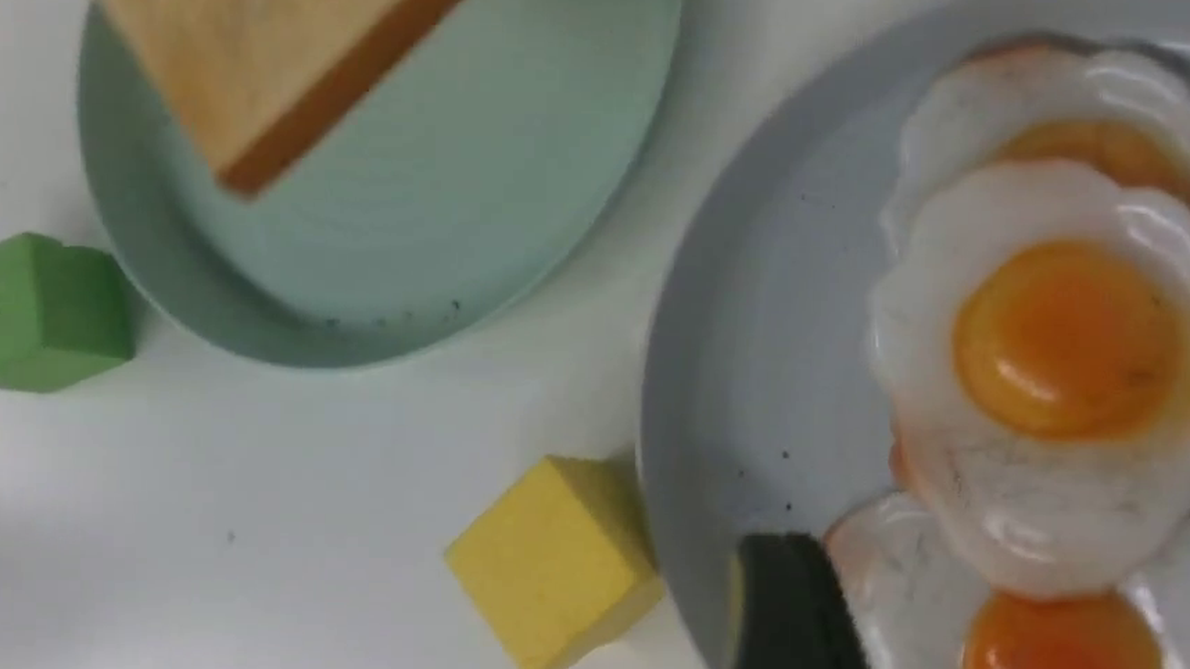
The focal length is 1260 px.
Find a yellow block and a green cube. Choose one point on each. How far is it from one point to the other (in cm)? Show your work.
Yellow block: at (554, 564), depth: about 27.4 cm
Green cube: at (36, 290), depth: about 34.8 cm
Offset across the image: about 15.4 cm
Depth offset = 34.8 - 27.4 = 7.4 cm
Straight-line distance = sqrt(offset across the image^2 + depth offset^2) = sqrt(15.4^2 + 7.4^2) = 17.1 cm
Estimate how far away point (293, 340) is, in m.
0.341
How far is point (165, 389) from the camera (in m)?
0.370
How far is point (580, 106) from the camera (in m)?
0.324
